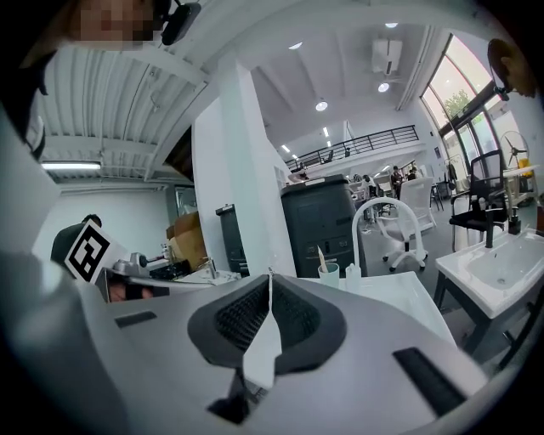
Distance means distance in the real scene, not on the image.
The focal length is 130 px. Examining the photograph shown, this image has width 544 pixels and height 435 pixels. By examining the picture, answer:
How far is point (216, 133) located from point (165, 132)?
87.3 cm

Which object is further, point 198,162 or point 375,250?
point 375,250

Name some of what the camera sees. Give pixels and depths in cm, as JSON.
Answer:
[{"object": "cup", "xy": [329, 273], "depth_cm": 42.3}]

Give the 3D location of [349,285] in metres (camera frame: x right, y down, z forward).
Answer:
(0.289, 0.265, 0.405)

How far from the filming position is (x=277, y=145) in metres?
5.995

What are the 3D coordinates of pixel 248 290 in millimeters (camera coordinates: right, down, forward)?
(-17, 54, 84)

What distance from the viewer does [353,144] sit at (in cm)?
470.4

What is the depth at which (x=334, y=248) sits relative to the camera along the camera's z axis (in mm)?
825

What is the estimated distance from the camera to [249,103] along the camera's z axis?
29.67 inches

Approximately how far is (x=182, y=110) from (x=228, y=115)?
1.119m

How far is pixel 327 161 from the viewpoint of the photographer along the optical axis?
5.426 metres

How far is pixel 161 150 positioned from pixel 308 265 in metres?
2.812

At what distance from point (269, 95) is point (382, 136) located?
4.860m

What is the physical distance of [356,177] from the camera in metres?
4.504

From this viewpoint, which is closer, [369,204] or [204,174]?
[369,204]

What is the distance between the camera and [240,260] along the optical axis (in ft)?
3.900

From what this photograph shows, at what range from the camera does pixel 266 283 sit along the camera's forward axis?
10.1cm

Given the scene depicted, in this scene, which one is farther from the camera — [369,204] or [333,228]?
[333,228]
